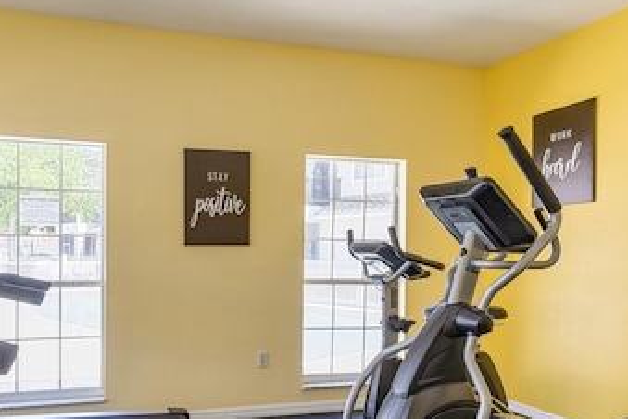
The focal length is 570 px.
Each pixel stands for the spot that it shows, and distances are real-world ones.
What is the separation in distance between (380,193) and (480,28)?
1.43 meters

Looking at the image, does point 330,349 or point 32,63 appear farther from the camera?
point 330,349

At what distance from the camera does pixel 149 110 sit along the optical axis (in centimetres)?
409

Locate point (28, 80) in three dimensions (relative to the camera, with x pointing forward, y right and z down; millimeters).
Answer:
(3731, -1953, -885)

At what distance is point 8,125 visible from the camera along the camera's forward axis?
3657 mm

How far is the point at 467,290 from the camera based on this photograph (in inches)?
103

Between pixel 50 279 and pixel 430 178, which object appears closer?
pixel 50 279

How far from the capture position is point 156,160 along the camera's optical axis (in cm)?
410

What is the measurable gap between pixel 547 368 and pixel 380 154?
210cm

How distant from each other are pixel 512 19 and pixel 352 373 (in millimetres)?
2893

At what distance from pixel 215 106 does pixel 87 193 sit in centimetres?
116

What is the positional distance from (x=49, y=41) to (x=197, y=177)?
1.38 m

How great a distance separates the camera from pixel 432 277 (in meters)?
5.01

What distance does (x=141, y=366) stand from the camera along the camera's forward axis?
3934 millimetres

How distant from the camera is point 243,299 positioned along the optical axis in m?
4.33

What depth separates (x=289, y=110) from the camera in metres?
4.60

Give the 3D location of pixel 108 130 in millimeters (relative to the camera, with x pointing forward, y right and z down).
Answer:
(3954, -1473, -563)

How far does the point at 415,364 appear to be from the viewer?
2.43 meters

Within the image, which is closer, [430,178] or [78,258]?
[78,258]

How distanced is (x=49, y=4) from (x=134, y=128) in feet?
3.17

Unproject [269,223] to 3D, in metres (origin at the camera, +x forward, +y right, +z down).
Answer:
(4.47, -0.36, 0.11)
